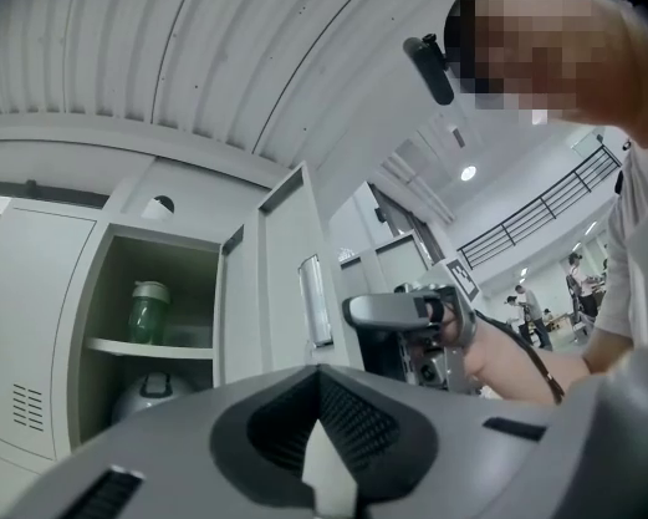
what is distance of the point at column 377, row 314 to the camera
(1) 0.15 metres
(2) 0.08 metres
(1) 0.15 metres
Of the point at column 229, row 172 and the point at column 412, row 171, which one is farther from the camera?
(1) the point at column 229, row 172
(2) the point at column 412, row 171
(2) the point at column 412, row 171
please estimate depth for the point at column 268, row 178
(1) 1.22 metres
(2) 2.62 metres
(3) 0.57 metres
(4) 0.27 metres
(1) 1.22 metres
How far is the point at column 402, row 250 away from the point at column 229, row 172?
(1) 0.80 metres
(2) 0.37 metres
(3) 0.55 metres
(4) 1.17 metres
(4) 1.17 metres
Tell me the distance from the camera to the point at column 421, row 141.
(1) 1.19 metres
(2) 2.07 metres
(3) 3.62 metres
(4) 6.32 metres
(3) 3.62 metres
Need depth of the point at column 402, row 250 from the camera.
(1) 0.82 metres
(2) 0.27 metres
(3) 0.47 metres
(4) 1.44 metres
(3) 0.47 metres
